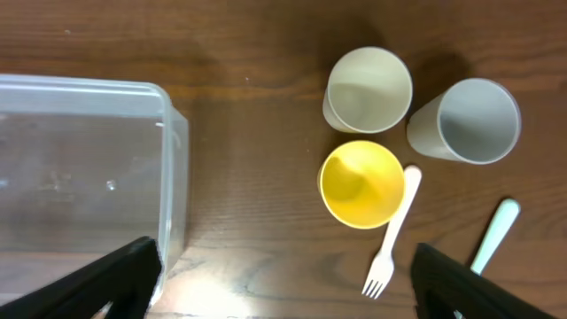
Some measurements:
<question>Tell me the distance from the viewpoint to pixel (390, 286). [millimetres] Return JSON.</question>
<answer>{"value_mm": 331}</answer>
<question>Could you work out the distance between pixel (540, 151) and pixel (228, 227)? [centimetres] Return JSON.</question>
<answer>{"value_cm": 38.2}</answer>
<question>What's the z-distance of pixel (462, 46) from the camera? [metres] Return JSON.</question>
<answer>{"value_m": 0.343}</answer>
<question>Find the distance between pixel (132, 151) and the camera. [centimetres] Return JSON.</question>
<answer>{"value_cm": 32.7}</answer>
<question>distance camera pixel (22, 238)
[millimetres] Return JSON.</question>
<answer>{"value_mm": 321}</answer>
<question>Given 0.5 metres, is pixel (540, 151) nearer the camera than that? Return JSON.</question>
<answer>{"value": true}</answer>
